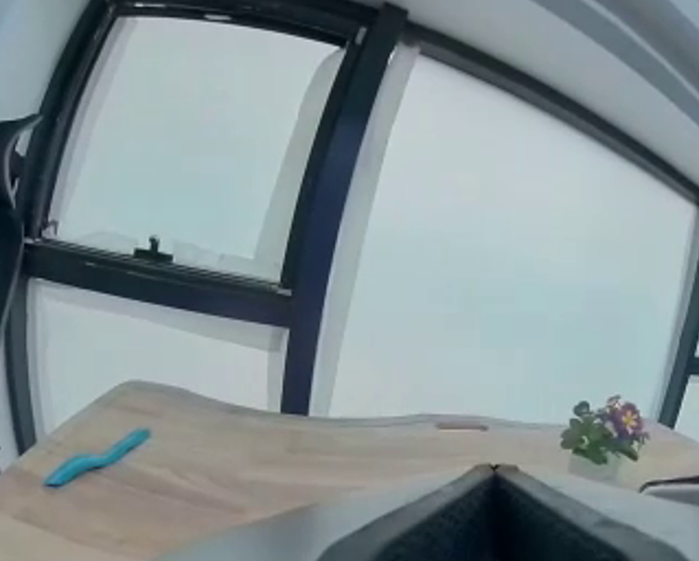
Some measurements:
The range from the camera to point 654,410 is 104.6 centimetres.
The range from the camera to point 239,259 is 96.8 centimetres.
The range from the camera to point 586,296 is 101.3 centimetres.
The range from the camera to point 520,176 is 97.9 centimetres.
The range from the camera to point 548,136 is 97.1 centimetres.
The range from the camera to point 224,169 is 94.8 centimetres.
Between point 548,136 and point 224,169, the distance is 103.4 centimetres.
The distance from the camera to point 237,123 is 93.6 centimetres.
